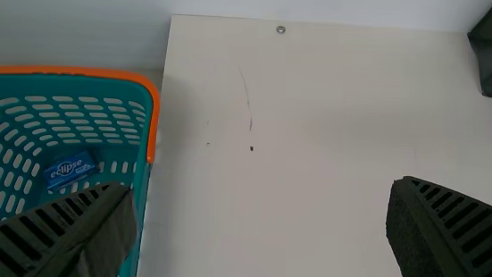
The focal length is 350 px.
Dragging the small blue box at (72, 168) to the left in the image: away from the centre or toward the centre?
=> away from the centre
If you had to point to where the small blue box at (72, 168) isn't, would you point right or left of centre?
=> right
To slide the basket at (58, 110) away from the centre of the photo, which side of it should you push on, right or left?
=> right
